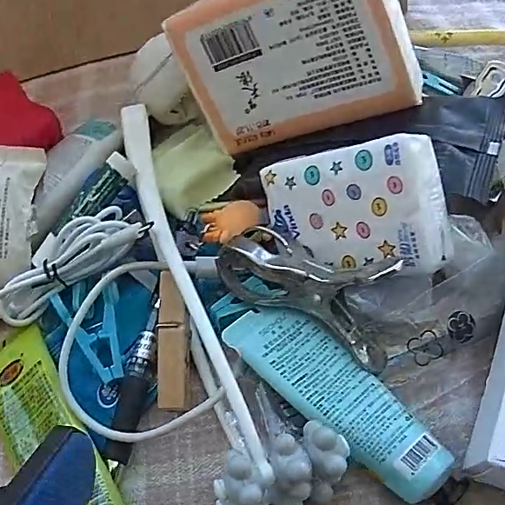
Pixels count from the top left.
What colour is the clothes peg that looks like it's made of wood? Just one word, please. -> Brown
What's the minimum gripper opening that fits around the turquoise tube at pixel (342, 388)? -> 29mm
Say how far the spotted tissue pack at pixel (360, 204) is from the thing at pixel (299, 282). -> 38mm
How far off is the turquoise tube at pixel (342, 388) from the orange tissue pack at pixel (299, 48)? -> 158mm
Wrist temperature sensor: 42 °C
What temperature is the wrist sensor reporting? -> The wrist sensor is reporting 42 °C.
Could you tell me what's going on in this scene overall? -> A jumble of everyday items is heaped together on a pale surface, with brown cardboard-like material behind it. Among them are tissue packs, squeeze tubes, a coiled white cable, clothes pegs, a shiny metal clamp and a white-handled tool with rounded grey knobs.
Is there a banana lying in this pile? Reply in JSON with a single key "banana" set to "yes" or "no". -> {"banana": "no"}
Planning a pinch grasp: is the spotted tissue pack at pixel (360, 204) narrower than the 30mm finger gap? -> no
